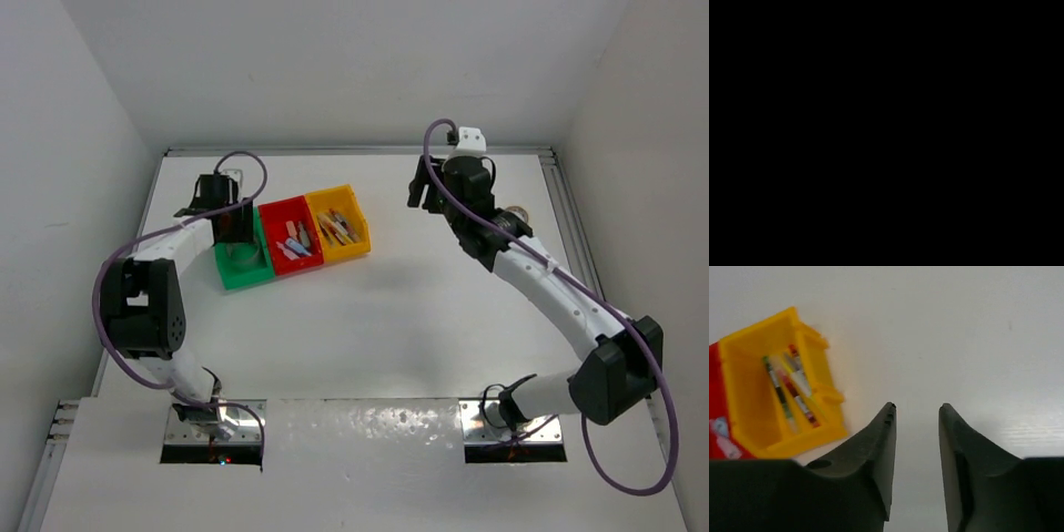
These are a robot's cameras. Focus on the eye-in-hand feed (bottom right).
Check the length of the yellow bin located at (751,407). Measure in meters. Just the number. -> 0.184
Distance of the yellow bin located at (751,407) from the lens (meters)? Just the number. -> 0.382
